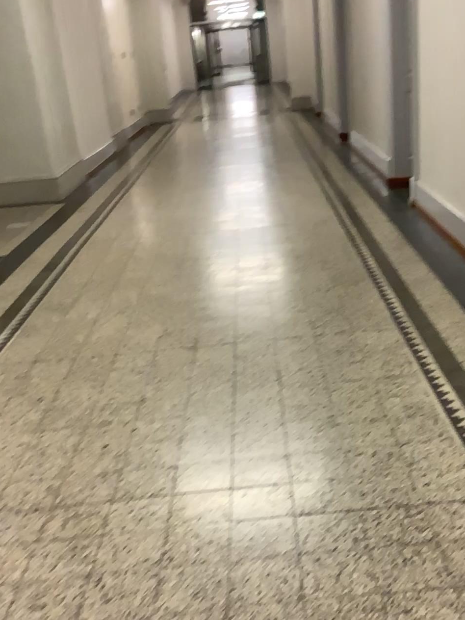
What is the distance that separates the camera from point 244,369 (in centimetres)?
360

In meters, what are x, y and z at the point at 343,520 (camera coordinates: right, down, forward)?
(0.34, 0.65, 2.37)

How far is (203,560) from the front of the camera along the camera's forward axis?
7.38 feet

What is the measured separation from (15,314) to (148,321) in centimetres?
91

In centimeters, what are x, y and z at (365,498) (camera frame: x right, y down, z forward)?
(43, 61, 247)

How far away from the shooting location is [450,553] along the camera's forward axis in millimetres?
2149

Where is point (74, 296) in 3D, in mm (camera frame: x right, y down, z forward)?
(-989, -85, 5013)

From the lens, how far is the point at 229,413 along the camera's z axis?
10.4 feet

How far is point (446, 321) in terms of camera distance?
3902 millimetres

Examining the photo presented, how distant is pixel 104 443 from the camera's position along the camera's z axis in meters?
3.06

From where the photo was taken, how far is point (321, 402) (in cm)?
318

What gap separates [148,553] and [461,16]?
12.4 ft

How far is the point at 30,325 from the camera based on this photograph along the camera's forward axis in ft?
14.9

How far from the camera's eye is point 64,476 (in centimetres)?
284
